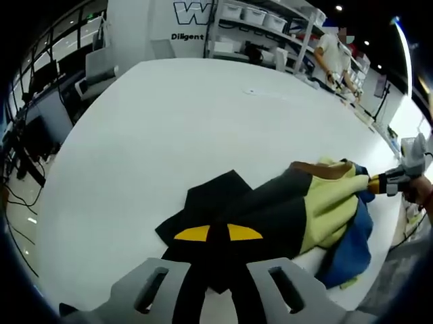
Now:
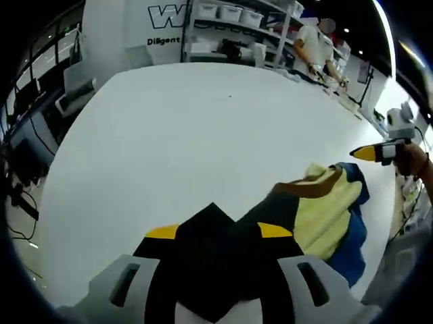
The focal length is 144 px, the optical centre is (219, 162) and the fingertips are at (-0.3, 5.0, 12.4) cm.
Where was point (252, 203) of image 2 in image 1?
[268, 177]
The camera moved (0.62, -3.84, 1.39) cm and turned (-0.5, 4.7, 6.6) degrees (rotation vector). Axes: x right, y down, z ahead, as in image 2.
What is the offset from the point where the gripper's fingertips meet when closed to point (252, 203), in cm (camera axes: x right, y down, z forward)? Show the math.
In image 1: (268, 177)
Lens distortion: small
Corrected for the turn = (268, 177) rotated by (0.5, -4.7, -6.6) degrees = (256, 170)
Parallax in y = 170 − 203 = -33 px
Pixels from centre = 170 − 162 = 8 px
Depth = (focal length × move down − pixels from centre × move ahead) ÷ parallax = (144 × (-3.84) − 8 × 1.39) ÷ (-33) = (-552.96 − 11.12) ÷ (-33) = -564.08 ÷ (-33) = 17.1 cm
Right of the camera ≈ 4.0 cm
Down from the camera ≈ 5.2 cm
From the fingertips = (right, down, depth) − fingertips = (4.0, 5.2, 17.1) − (-0.3, 5.0, 12.4) = (4.3, 0.2, 4.7) cm
Would closing now pinch that exact spot? no
